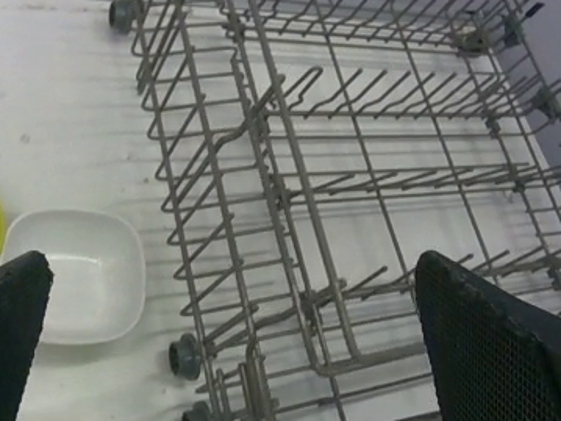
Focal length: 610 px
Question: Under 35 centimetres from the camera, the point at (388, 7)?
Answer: nope

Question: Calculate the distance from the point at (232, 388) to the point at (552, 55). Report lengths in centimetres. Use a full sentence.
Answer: Measured in 3D, the distance from the point at (232, 388) to the point at (552, 55) is 62.9 centimetres.

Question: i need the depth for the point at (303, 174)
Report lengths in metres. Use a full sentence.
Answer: The point at (303, 174) is at a depth of 0.313 metres.

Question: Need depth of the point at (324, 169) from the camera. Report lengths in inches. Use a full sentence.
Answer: The camera is separated from the point at (324, 169) by 24.5 inches.

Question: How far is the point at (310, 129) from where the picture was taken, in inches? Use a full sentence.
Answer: Relative to the camera, the point at (310, 129) sits at a depth of 25.1 inches.

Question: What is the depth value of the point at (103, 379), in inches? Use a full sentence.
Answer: From the lens, the point at (103, 379) is about 17.8 inches away.

